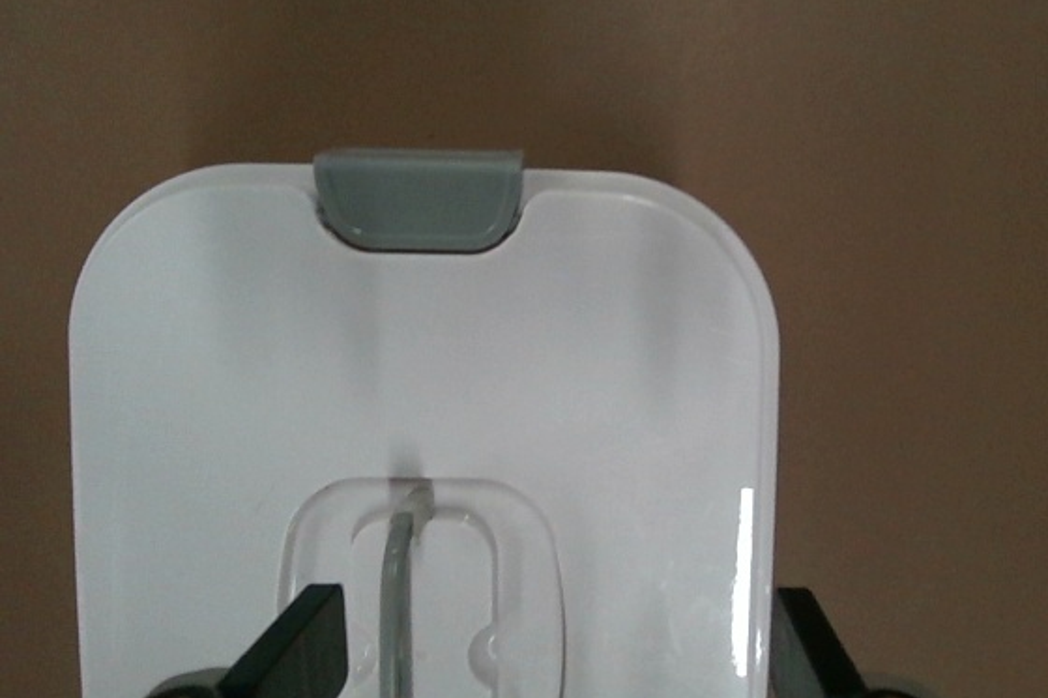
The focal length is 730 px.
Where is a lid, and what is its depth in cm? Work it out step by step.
Pixel: (560, 347)
Endpoints: (73, 479), (775, 479)
Apparent span = 775 - 73 = 702 px
Real span: about 23.2 cm
Distance from the camera = focal length * real span / apparent span = 730 * 23.2 / 702 = 24.1 cm
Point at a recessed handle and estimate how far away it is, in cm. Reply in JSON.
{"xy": [405, 642], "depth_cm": 24.2}
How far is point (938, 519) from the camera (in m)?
0.405
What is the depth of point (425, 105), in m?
0.378
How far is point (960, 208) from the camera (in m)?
0.390
